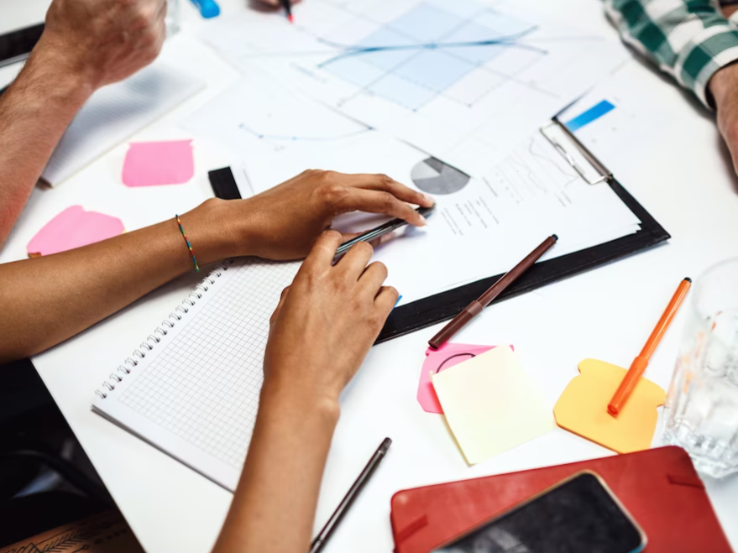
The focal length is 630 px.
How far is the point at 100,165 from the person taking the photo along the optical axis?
3.35ft

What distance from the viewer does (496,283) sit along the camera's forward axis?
792 millimetres

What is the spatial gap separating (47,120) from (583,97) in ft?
2.82

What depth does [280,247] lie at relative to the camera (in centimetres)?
83

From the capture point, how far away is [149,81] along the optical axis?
3.78 ft

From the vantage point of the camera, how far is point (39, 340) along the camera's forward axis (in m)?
0.77

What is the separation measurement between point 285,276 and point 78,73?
0.52 m

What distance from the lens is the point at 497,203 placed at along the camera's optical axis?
0.90 metres

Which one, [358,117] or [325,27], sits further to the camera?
[325,27]

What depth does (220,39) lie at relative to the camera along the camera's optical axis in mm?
1245

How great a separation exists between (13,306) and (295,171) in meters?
0.43

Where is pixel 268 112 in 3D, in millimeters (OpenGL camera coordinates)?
(-172, 282, -1084)

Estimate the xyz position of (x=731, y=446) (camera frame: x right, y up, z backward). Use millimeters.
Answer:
(358, -167, -620)

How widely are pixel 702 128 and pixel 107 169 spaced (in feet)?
3.11

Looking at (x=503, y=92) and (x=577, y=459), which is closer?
(x=577, y=459)

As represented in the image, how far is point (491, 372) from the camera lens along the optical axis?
719 millimetres

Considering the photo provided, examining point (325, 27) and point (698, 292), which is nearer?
point (698, 292)

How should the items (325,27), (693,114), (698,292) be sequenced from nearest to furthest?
(698,292) → (693,114) → (325,27)

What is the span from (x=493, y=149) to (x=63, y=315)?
2.12ft

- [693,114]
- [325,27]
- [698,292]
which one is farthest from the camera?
[325,27]

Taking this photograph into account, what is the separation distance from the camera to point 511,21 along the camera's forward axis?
1216 millimetres

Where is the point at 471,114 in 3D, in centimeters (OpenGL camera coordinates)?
(17, 27, -104)

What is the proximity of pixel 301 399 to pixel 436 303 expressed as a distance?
0.76 feet
